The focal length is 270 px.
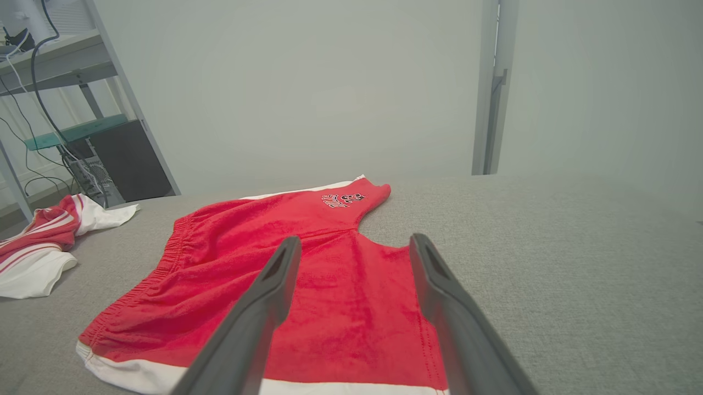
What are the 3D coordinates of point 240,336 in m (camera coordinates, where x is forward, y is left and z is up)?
(0.066, 0.027, -0.028)

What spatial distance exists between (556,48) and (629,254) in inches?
21.16

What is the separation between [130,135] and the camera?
58.56 inches

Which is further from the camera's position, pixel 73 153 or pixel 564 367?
pixel 73 153

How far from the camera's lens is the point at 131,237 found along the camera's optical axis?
0.401m

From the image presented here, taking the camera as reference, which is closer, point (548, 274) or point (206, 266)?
point (548, 274)

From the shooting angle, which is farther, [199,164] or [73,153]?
[73,153]

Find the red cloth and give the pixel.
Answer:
[308,264]

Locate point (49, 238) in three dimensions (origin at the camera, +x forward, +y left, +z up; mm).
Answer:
(375, 437, -26)

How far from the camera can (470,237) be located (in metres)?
0.292

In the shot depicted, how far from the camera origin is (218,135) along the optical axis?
796mm

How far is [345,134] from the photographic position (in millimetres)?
737

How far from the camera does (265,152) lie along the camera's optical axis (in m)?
0.803

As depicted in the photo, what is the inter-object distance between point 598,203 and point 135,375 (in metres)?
0.515

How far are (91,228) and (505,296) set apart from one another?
1.965ft

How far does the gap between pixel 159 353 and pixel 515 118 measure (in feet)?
2.589

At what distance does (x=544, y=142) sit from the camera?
26.20 inches

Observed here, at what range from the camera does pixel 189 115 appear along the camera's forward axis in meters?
0.778
